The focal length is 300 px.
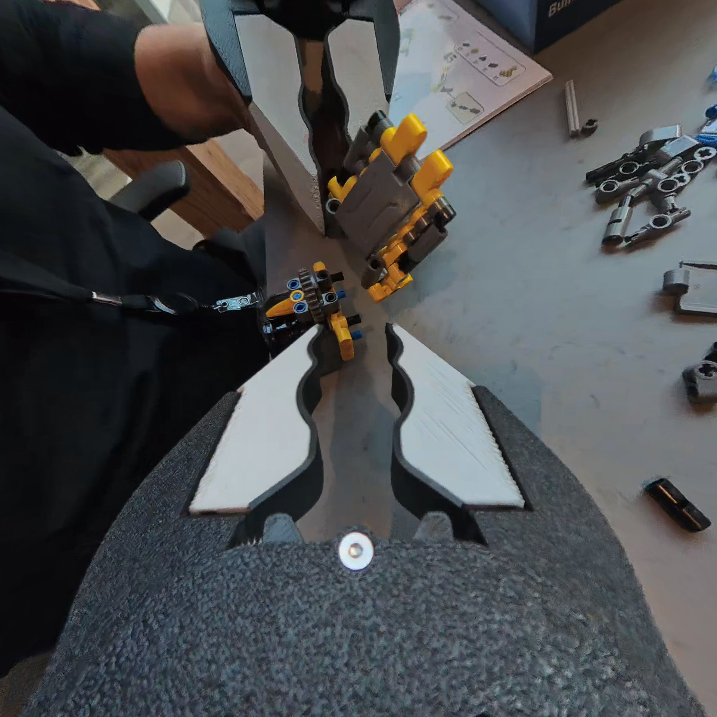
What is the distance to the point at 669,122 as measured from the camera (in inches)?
6.02

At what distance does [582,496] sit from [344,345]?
0.12 meters

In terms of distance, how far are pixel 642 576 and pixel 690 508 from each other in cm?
2.9

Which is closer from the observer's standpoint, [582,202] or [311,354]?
[311,354]

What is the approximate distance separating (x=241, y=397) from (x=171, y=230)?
6.198 feet

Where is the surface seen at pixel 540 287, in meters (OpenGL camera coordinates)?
(0.093, 0.036, -0.154)

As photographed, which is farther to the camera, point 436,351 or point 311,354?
point 436,351

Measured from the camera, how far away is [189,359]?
0.22m

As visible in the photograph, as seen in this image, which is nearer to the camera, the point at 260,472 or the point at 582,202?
the point at 260,472

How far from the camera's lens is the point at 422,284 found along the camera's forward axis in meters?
0.18

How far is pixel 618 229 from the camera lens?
0.14 meters

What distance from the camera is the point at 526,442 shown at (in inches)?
3.04

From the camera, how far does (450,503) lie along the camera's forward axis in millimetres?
64

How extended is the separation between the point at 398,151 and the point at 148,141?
12.76 inches

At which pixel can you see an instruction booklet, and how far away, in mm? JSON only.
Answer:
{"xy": [465, 70], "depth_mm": 220}

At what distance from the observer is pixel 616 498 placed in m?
0.12

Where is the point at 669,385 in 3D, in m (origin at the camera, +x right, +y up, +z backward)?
(0.126, -0.011, -0.122)

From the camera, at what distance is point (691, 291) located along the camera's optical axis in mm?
125
